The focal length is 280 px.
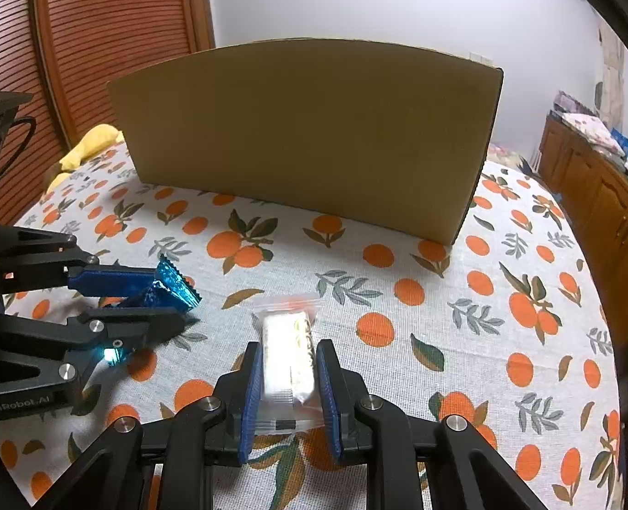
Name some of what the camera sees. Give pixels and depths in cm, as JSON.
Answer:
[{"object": "box", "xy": [309, 138], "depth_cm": 16.2}, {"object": "blue packet", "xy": [172, 287], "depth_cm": 12.9}, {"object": "white snack", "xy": [288, 354], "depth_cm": 11.0}]

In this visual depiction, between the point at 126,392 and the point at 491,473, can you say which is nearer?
the point at 491,473

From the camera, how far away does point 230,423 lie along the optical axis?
6.7 centimetres

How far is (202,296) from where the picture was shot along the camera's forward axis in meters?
0.149

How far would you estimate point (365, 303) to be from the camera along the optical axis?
14.7cm

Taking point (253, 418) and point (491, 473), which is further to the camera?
point (253, 418)

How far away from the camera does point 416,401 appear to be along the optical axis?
4.22 inches

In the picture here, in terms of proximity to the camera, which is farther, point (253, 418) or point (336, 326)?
point (336, 326)

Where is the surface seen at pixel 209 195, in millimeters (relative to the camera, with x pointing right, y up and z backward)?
(-88, 52, -227)

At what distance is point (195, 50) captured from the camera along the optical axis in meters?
0.928

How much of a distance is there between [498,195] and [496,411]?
0.704 ft

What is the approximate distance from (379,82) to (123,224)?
0.222 metres

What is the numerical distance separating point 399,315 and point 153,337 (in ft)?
0.415

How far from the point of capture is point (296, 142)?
167 mm

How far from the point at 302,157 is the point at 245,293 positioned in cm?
9.3

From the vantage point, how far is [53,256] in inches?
4.01

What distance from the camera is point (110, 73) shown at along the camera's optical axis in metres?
0.608

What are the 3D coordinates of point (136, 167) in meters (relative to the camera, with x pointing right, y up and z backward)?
(-0.181, 0.095, -0.242)
